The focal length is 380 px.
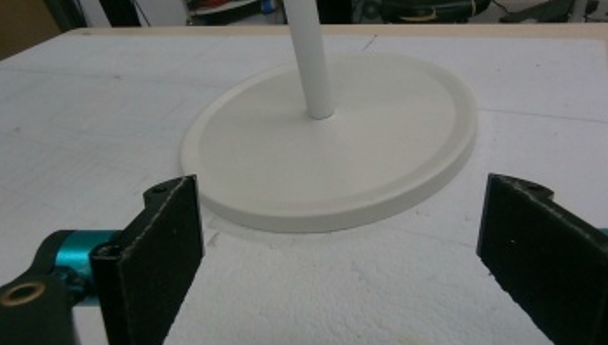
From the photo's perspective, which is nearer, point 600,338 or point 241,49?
point 600,338

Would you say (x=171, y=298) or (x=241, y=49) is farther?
(x=241, y=49)

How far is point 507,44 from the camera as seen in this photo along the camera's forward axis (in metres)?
0.334

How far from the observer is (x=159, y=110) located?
35.3 cm

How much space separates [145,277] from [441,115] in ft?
0.711

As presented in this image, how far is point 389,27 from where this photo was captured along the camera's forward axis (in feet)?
1.419

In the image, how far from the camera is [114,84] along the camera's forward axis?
0.431 m

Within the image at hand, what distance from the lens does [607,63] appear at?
0.284m

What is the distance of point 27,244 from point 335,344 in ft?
0.673

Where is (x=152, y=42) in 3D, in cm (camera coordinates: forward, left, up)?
(53.8, 21.5, 18.4)

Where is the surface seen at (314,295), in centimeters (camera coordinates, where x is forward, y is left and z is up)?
(16.9, -0.5, -5.5)

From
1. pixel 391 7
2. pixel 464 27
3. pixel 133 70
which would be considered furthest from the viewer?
pixel 391 7

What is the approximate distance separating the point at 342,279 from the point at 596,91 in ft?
0.735

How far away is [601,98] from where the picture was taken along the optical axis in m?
0.250

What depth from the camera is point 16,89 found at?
483 millimetres

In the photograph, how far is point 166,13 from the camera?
73.73 inches

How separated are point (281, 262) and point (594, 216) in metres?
0.150

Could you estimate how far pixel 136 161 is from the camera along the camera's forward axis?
0.947 feet

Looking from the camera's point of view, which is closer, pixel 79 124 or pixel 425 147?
pixel 425 147

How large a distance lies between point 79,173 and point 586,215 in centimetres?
32.6

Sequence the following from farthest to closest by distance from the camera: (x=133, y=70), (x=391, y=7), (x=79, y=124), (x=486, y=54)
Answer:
(x=391, y=7) → (x=133, y=70) → (x=79, y=124) → (x=486, y=54)

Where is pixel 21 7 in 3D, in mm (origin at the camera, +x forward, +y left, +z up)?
(954, 713, 416)

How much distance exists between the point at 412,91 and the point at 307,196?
0.408 ft
